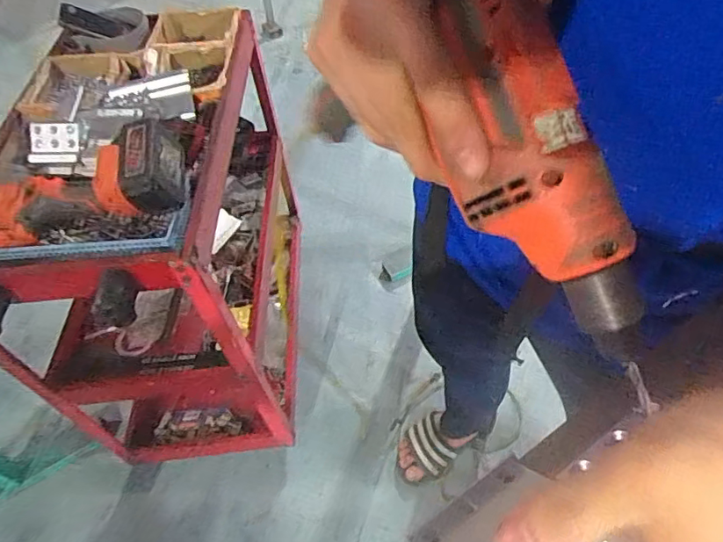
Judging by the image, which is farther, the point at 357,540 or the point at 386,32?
the point at 357,540

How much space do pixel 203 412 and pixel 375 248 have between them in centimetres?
63.0

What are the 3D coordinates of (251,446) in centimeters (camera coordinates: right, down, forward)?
(-22.7, 37.2, 118.3)

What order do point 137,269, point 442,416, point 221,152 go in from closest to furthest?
point 137,269, point 221,152, point 442,416

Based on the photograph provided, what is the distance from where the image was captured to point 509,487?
260mm

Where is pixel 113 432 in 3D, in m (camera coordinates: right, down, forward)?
(-0.564, 0.373, 1.330)

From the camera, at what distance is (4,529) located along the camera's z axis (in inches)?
48.49

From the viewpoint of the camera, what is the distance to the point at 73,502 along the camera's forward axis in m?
1.234

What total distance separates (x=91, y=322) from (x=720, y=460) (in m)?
1.098

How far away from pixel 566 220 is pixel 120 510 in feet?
4.183

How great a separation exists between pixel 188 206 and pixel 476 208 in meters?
0.588

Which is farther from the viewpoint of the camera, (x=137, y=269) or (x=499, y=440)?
(x=499, y=440)

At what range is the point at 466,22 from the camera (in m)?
0.242

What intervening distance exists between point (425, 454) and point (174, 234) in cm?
70.5

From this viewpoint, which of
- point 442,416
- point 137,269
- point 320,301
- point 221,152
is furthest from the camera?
point 320,301

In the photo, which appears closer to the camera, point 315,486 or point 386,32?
point 386,32

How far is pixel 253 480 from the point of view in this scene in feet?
3.975

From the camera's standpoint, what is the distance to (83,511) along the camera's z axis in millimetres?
1220

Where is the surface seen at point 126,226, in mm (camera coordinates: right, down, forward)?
(-324, -64, 801)

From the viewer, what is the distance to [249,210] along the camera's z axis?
1.221 m

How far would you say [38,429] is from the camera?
137.5 cm

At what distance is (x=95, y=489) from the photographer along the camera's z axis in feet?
4.096

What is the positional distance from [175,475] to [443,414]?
1.986ft
